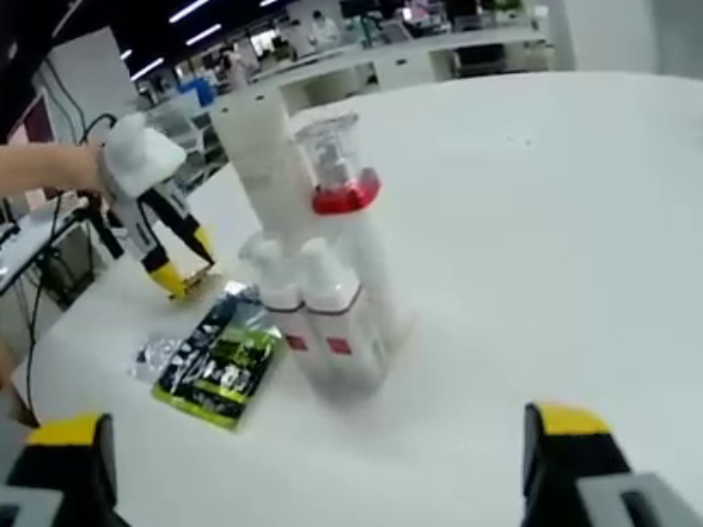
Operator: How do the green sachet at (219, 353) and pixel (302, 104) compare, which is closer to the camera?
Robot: Closer: the green sachet at (219, 353)
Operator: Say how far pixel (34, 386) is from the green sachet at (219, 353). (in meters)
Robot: Roughly 0.34 m in a straight line.
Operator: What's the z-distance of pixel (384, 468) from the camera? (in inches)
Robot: The depth is 7 in.
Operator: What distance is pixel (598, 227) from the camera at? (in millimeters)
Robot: It's about 295 mm away.
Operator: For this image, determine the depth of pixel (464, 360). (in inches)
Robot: Depth: 9 in.
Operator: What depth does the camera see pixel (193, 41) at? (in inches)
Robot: Around 165 in.
